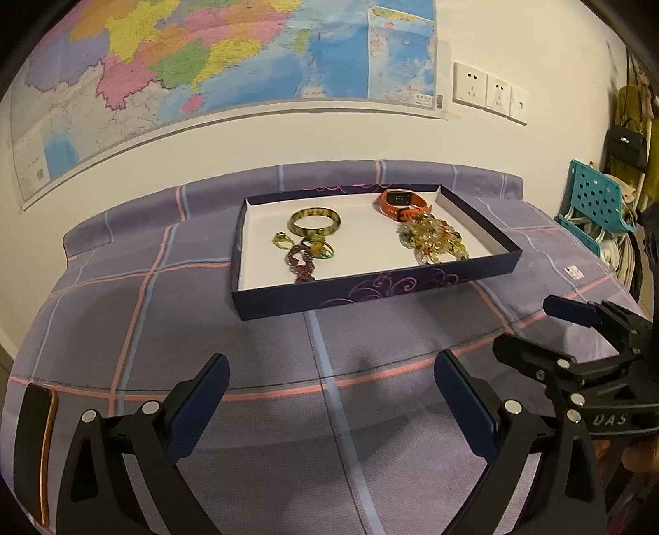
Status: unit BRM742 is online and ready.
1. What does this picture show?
Black gripper jaws with dark blue pads reach over a plaid cloth where a shallow box holds a watch and several bracelets, with a colourful map on the wall behind.
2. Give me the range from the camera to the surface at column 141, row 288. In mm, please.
219
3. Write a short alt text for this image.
Robot grippers in front of a tray of bracelets and a watch on a plaid-covered surface.
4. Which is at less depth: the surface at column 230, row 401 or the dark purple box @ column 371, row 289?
surface at column 230, row 401
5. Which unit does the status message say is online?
The unit that is online is BRM742.
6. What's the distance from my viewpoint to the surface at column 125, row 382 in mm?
141
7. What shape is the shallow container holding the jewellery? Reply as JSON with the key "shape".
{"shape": "rectangular"}
